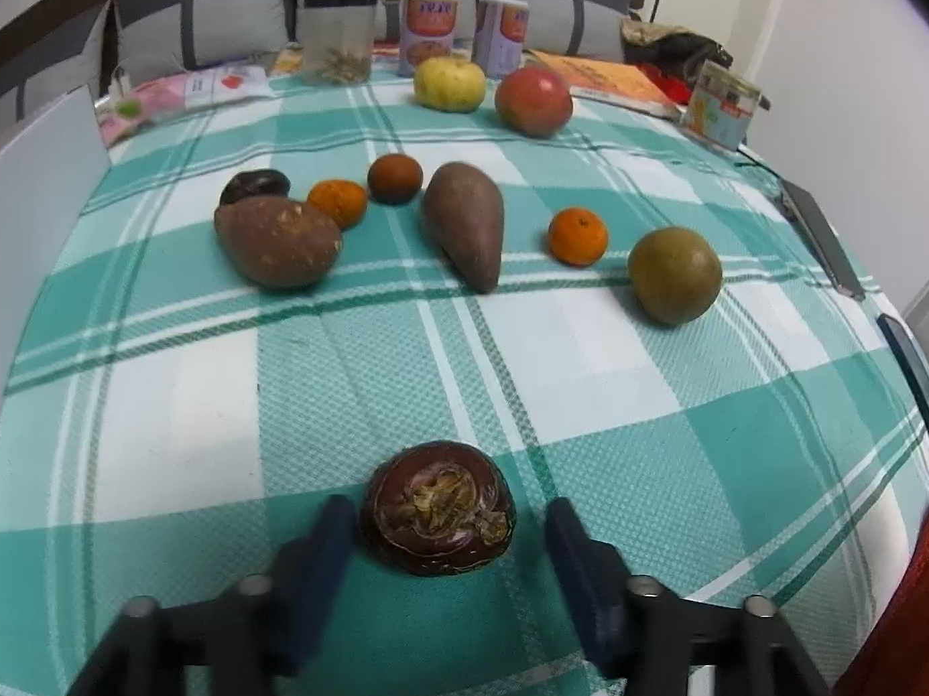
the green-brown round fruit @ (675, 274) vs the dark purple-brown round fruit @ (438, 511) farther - The green-brown round fruit.
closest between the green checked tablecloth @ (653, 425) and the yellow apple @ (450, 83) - The green checked tablecloth.
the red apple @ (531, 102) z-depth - 10 inches.
